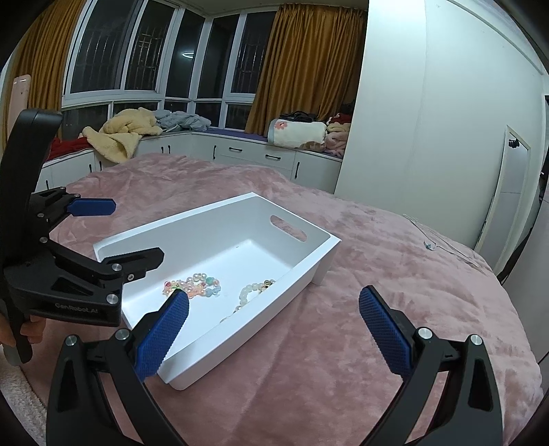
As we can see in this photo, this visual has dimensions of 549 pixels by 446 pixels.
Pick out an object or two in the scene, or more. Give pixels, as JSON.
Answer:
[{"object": "pearl bracelet", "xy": [250, 292]}]

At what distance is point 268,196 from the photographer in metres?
0.615

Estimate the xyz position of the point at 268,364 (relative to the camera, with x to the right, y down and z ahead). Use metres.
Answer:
(-0.007, 0.165, 0.217)

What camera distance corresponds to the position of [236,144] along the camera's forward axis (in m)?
1.713

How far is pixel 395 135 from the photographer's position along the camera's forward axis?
0.997 m

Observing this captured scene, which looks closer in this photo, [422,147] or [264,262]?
[264,262]

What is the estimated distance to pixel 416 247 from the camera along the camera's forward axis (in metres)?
0.508

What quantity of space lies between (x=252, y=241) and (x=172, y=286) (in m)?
0.190

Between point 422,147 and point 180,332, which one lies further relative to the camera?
point 422,147

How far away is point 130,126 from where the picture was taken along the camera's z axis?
45.56 inches

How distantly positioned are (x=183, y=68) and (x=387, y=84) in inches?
93.25

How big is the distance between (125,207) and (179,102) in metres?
2.410

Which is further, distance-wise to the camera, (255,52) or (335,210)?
(255,52)

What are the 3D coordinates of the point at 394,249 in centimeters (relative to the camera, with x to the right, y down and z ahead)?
(31.9, 5.5, 49.5)

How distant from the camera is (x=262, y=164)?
1700mm

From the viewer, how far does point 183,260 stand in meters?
0.304

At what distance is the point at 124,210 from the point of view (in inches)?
17.77

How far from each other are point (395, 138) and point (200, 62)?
101.09 inches
